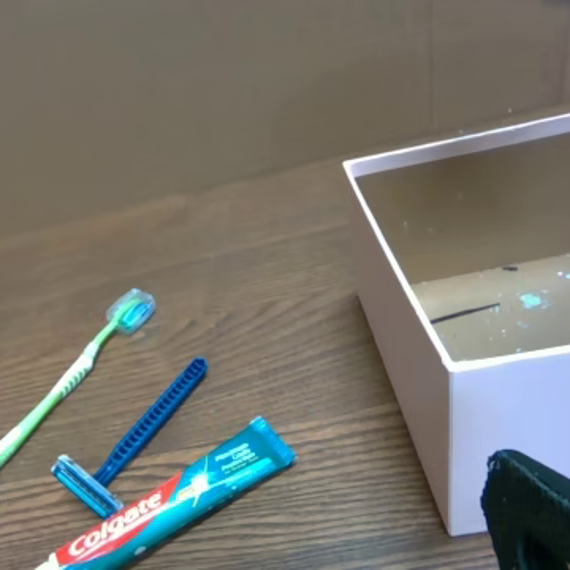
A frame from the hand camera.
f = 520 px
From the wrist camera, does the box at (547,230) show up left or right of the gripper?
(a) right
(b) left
a
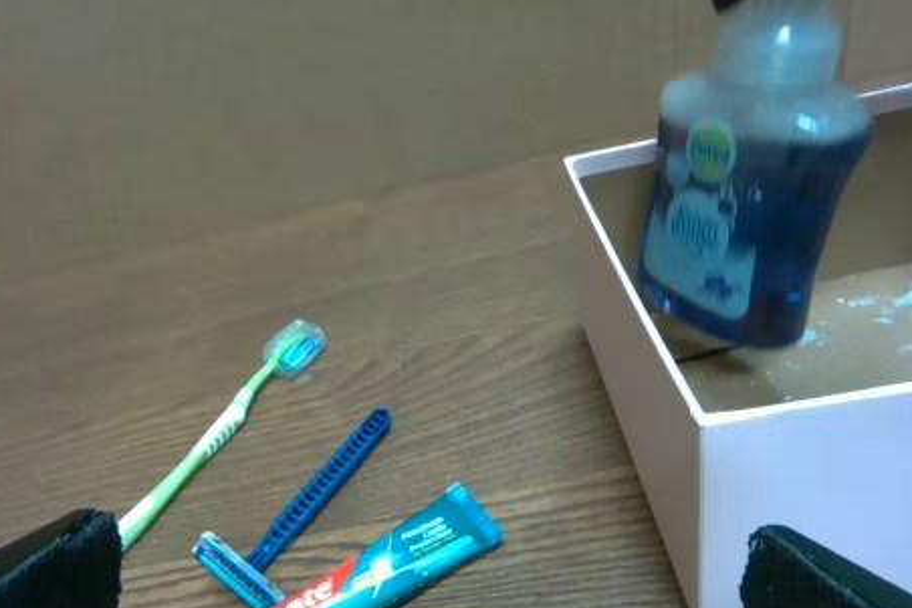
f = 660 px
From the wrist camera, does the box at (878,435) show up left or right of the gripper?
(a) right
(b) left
a
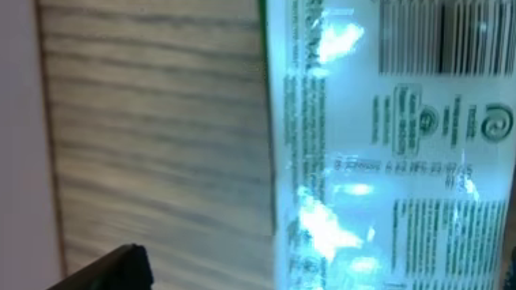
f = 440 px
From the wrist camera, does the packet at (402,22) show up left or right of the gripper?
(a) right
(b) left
a
